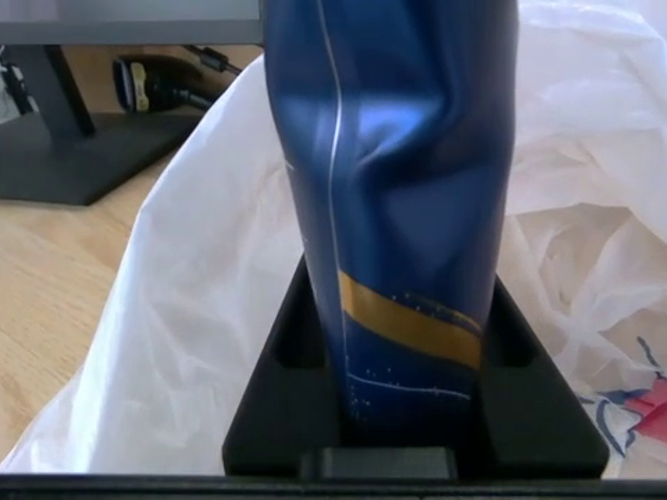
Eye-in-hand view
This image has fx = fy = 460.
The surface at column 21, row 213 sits 36 cm from the camera.
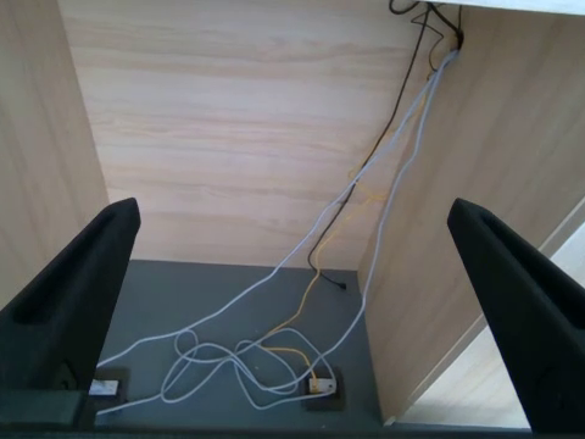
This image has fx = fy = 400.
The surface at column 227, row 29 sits 77 cm from the camera.
